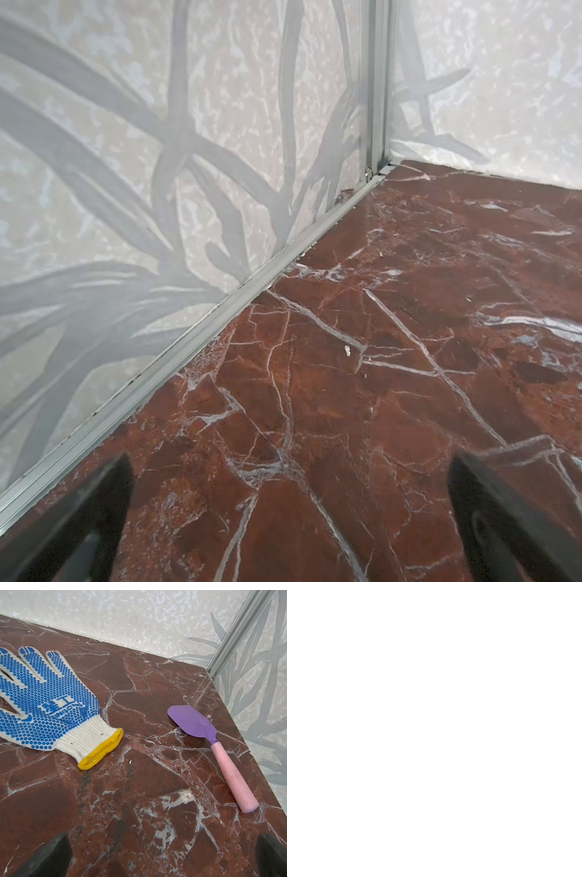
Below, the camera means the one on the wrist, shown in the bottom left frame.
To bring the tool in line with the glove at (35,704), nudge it left.
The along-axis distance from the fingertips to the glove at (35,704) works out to 17.6 centimetres.
